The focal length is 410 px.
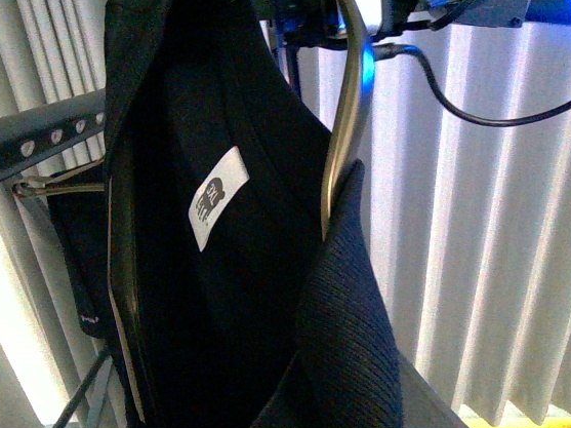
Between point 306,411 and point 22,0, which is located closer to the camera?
point 306,411

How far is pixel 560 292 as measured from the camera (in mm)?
1233

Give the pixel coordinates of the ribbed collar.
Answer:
(347, 312)

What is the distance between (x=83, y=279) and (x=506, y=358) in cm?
136.5

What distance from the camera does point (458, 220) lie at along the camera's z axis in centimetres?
115.2

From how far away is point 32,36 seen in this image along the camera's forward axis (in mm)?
881

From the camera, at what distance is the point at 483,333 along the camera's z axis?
4.469 ft

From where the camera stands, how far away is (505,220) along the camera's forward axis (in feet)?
3.74

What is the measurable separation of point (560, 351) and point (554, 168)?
69.4cm

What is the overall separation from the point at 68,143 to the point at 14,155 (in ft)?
0.38

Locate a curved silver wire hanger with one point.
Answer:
(352, 107)

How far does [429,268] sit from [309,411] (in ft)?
4.14

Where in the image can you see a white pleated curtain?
[501,229]

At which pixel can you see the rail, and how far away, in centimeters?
(30,142), 47.1 centimeters

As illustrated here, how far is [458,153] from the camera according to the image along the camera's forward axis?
105.7cm

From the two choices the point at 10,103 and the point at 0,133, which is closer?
the point at 0,133

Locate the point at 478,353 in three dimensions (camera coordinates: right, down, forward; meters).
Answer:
(0.685, 0.495, 1.415)

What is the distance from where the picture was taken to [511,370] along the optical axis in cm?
143.8

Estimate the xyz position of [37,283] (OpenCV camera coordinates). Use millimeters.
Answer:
(-726, 204, 1199)

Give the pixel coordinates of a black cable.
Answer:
(487,122)

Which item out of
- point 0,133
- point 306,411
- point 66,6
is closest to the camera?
point 306,411

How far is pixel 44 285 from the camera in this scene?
1.22 metres
